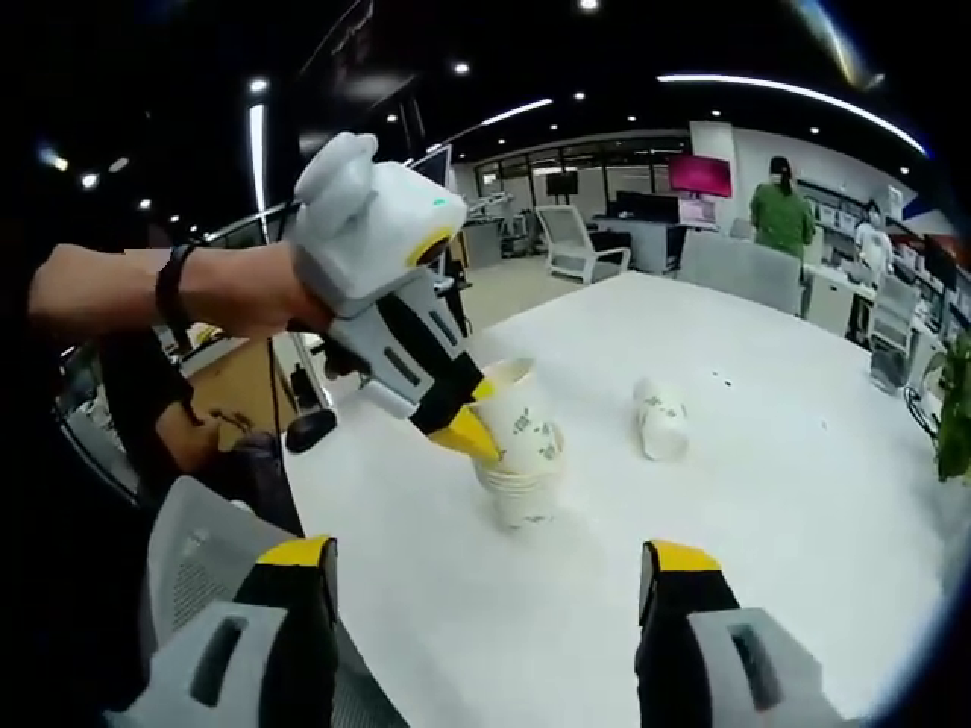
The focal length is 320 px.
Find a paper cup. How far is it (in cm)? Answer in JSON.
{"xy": [518, 420], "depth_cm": 20.7}
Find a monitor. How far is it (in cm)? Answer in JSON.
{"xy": [706, 175], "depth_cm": 168.1}
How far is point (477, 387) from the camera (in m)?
0.22
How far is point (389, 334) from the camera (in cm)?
17.3
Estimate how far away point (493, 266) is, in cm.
482.9
